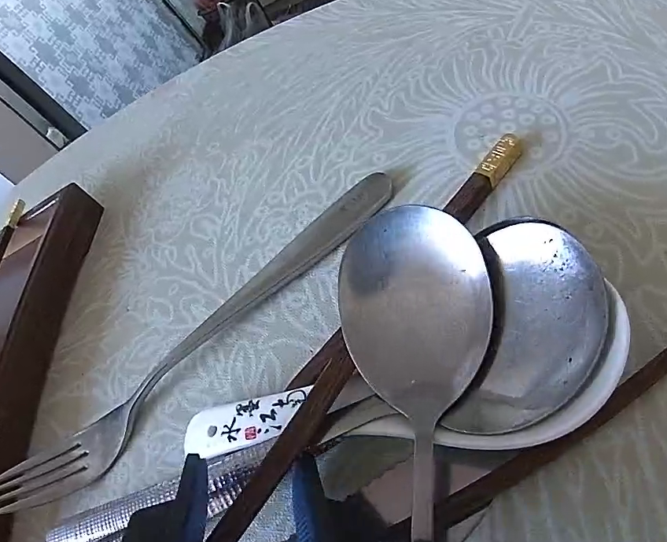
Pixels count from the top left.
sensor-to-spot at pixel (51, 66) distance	33.4 inches
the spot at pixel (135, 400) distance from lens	6.5 inches
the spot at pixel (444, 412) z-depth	4.0 inches
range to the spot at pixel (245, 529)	4.4 inches
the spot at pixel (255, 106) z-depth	10.3 inches
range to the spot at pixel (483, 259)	4.1 inches
